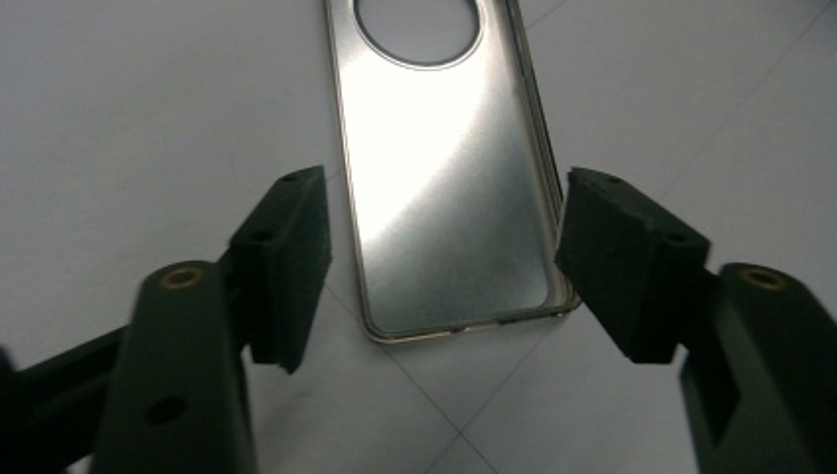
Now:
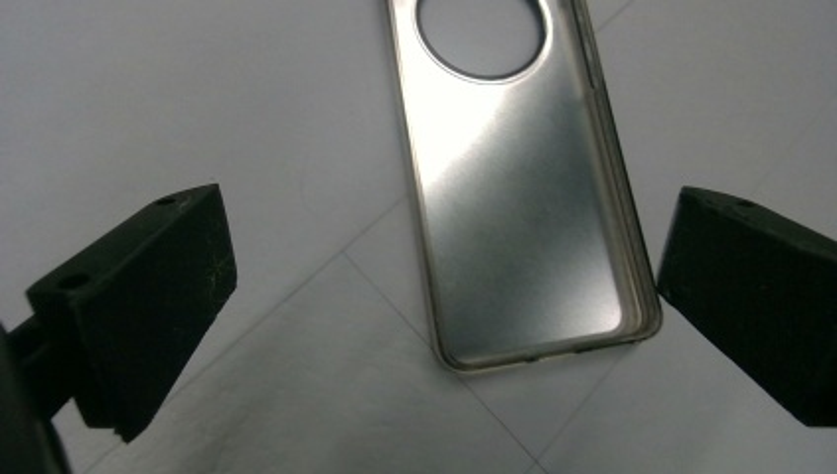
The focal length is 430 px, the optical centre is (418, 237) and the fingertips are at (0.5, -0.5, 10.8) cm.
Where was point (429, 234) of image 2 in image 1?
[355, 211]
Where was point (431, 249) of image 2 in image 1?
[357, 227]
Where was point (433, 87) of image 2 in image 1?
[370, 73]
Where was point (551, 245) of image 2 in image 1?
[480, 223]
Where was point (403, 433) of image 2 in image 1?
[326, 404]
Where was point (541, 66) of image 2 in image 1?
[475, 54]
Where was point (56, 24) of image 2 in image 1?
out of view
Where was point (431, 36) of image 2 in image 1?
[369, 26]
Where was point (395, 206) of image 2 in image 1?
[328, 182]
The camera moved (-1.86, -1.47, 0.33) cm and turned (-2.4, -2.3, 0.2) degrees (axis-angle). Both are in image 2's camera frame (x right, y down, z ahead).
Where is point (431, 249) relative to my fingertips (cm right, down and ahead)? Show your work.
Same point in image 1: (357, 227)
Lens distortion: small
Without the rotation = (357, 227) rotated by (2.4, 2.3, -0.2) degrees = (374, 209)
Parallax in x = 374 − 431 = -57 px
Pixels from centre = 374 − 418 = -44 px
Depth = (focal length × move right − pixels from centre × move ahead) / parallax = (430 × (-1.86) − (-44) × 0.33) / (-57) = (-799.8 − (-14.52)) / (-57) = -785.28 / (-57) = 13.8 cm
Right of the camera = (x − centre x) × depth / focal length = (431 − 418) × 13.8 / 430 = 0.4 cm
Down from the camera = (y − centre y) × depth / focal length = (249 − 237) × 13.8 / 430 = 0.4 cm
Offset = (right, down, depth) − fingertips = (0.4, 0.4, 13.8) − (0.5, -0.5, 10.8) = (-0.1, 0.9, 3.0) cm
Between the fingers? no
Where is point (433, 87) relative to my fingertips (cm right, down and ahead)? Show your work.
Same point in image 1: (370, 73)
Lens distortion: small
Without the rotation = (370, 73) rotated by (2.4, 2.3, -0.2) degrees = (386, 53)
Parallax in x = 386 − 433 = -47 px
Pixels from centre = 386 − 418 = -32 px
Depth = (focal length × move right − pixels from centre × move ahead) / parallax = (430 × (-1.86) − (-32) × 0.33) / (-47) = (-799.8 − (-10.56)) / (-47) = -789.24 / (-47) = 16.8 cm
Right of the camera = (x − centre x) × depth / focal length = (433 − 418) × 16.8 / 430 = 0.6 cm
Down from the camera = (y − centre y) × depth / focal length = (87 − 237) × 16.8 / 430 = -5.9 cm
Offset = (right, down, depth) − fingertips = (0.6, -5.9, 16.8) − (0.5, -0.5, 10.8) = (0.1, -5.4, 6.0) cm
Between the fingers? no
